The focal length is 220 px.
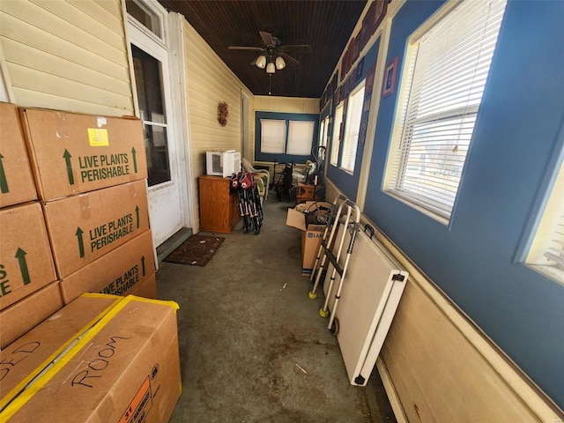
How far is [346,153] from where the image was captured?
342cm

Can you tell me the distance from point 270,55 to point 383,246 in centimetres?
344

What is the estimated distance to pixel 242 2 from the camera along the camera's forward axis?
8.21 feet

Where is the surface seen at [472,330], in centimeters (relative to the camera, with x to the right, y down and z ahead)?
(71, 45, 82)

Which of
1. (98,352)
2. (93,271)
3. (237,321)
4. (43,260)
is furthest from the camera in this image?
(237,321)

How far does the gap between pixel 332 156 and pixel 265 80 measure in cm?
279

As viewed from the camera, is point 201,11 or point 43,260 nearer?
point 43,260

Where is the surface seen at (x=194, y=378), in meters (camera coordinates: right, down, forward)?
(-0.56, 1.06, 1.40)

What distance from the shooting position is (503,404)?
68 centimetres

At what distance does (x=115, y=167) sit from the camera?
4.71 ft

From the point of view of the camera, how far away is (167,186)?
308 cm

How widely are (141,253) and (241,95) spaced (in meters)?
5.56

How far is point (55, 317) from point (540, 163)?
1.98 m

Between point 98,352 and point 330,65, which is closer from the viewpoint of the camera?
point 98,352

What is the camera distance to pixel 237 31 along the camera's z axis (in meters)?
3.16

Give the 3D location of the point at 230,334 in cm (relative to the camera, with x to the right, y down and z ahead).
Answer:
(-41, 97, 174)

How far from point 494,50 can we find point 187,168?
3320mm

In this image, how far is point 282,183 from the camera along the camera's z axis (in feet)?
20.6

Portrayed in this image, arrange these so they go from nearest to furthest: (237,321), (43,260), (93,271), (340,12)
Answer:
(43,260) < (93,271) < (237,321) < (340,12)

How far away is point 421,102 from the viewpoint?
4.78 ft

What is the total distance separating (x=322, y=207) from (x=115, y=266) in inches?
82.6

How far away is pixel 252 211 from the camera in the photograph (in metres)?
3.70

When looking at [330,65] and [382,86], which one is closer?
[382,86]
